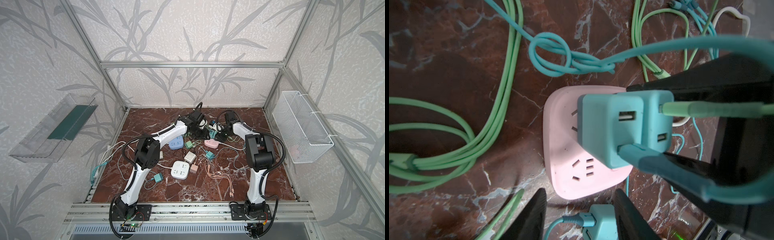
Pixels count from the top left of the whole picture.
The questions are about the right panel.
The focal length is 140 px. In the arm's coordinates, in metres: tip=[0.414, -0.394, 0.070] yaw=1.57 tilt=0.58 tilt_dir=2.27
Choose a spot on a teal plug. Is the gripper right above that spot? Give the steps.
Teal plug: pixel (609, 128)
Spot straight below the gripper: (566, 179)
Error right in the image ≈ 0.008 m
Error up in the image ≈ 0.048 m
Image right, in the arm's axes = (cos(yaw), sin(yaw)) = (cos(1.57), sin(1.57)) = (0.001, 1.000)
Image up, in the arm's axes = (-sin(yaw), cos(yaw)) = (-1.000, 0.001)
Move = error right × image right + error up × image up = 0.008 × (0.001, 1.000) + 0.048 × (-1.000, 0.001) = (-0.048, 0.008) m
Goal = tip + move = (0.414, -0.394) + (-0.048, 0.008) = (0.366, -0.386) m
Distance to move = √((-0.048)² + 0.008²) = 0.049 m
Lined up (within 0.02 m)? 0.049 ≥ 0.02, so no
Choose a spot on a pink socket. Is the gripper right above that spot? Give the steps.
Pink socket: pixel (564, 149)
Spot straight below the gripper: (566, 179)
Error right in the image ≈ -0.002 m
Error up in the image ≈ 0.025 m
Image right, in the arm's axes = (cos(yaw), sin(yaw)) = (cos(1.57), sin(1.57)) = (0.001, 1.000)
Image up, in the arm's axes = (-sin(yaw), cos(yaw)) = (-1.000, 0.001)
Move = error right × image right + error up × image up = -0.002 × (0.001, 1.000) + 0.025 × (-1.000, 0.001) = (-0.025, -0.002) m
Goal = tip + move = (0.414, -0.394) + (-0.025, -0.002) = (0.389, -0.396) m
Distance to move = √((-0.025)² + (-0.002)²) = 0.025 m
Lined up (within 0.02 m)? 0.025 ≥ 0.02, so no
